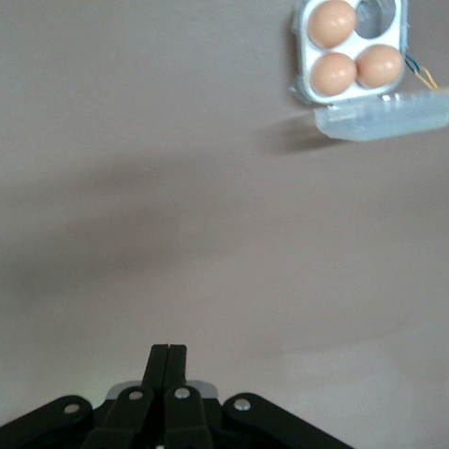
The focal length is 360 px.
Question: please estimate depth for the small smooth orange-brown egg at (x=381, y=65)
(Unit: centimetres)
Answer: ~34.3 centimetres.

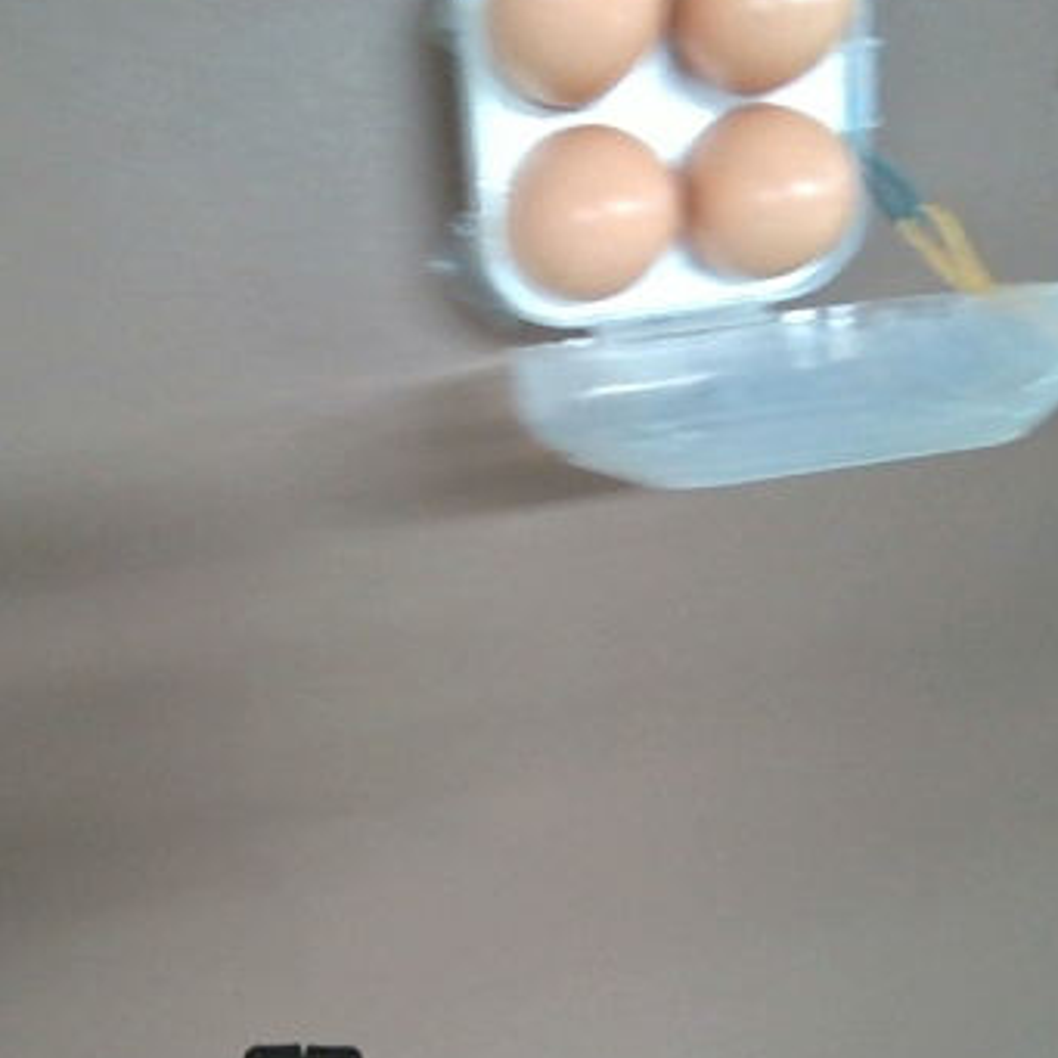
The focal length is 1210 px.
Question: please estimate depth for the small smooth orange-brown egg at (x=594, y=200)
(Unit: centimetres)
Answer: ~28.2 centimetres.

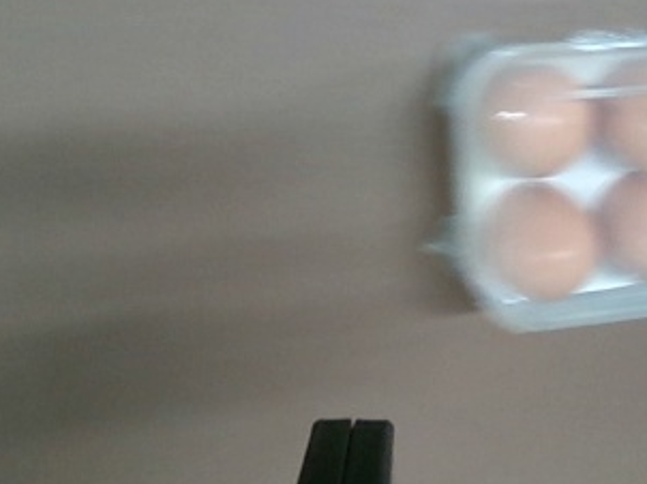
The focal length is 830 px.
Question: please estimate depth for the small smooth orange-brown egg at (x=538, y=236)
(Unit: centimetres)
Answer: ~29.3 centimetres.

